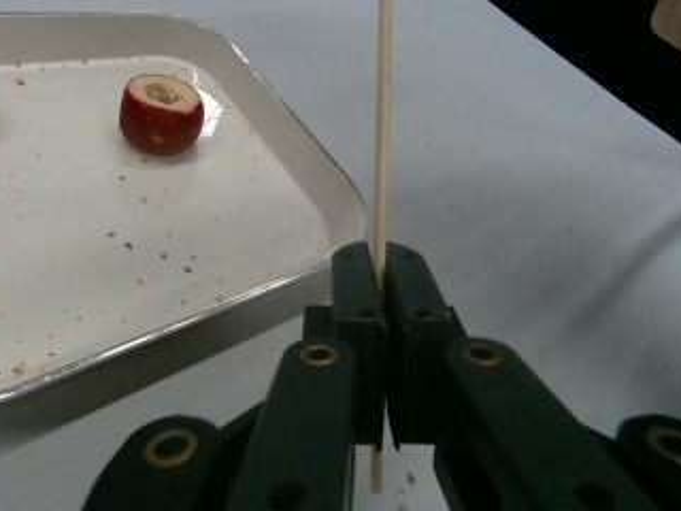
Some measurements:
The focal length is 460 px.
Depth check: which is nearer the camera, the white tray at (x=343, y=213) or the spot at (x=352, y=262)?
spot at (x=352, y=262)

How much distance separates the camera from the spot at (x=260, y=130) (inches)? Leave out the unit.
7.9

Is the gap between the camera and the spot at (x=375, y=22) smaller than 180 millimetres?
no

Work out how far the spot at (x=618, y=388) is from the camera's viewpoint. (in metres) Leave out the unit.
0.185

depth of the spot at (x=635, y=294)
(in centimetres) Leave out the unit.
22.7

